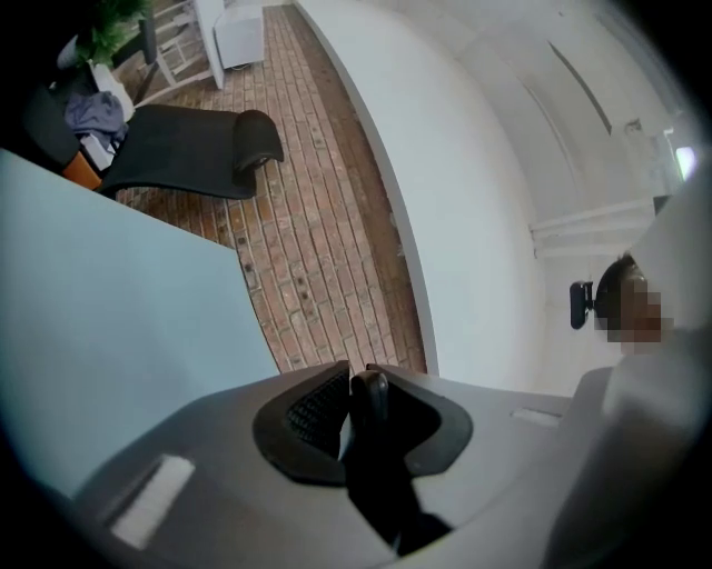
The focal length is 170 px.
From where the camera stands, is the surface at (338, 185) or the surface at (493, 320) closer? Answer in a sentence. Between the surface at (338, 185) and the surface at (493, 320), the one closer to the camera is the surface at (338, 185).
What depth does the camera see the surface at (254, 189) at? Answer in a sentence. By my estimate, the surface at (254, 189) is 17.7 inches from the camera.
With the surface at (203, 245) as zero, what's the depth of the surface at (328, 281)? Answer in a sentence. Taking the surface at (203, 245) as the reference, the surface at (328, 281) is farther away by 13.5 inches.
distance camera the surface at (245, 188)
Answer in a sentence. Looking through the camera, the surface at (245, 188) is about 16.6 inches away.
Give me the depth of the surface at (261, 152). Answer in a sentence. The camera sees the surface at (261, 152) at a depth of 15.9 inches.
I need the actual distance from the surface at (328, 281) to the surface at (203, 245), not the on-screen one. Answer in a sentence. Between the surface at (328, 281) and the surface at (203, 245), the distance is 17.8 inches.
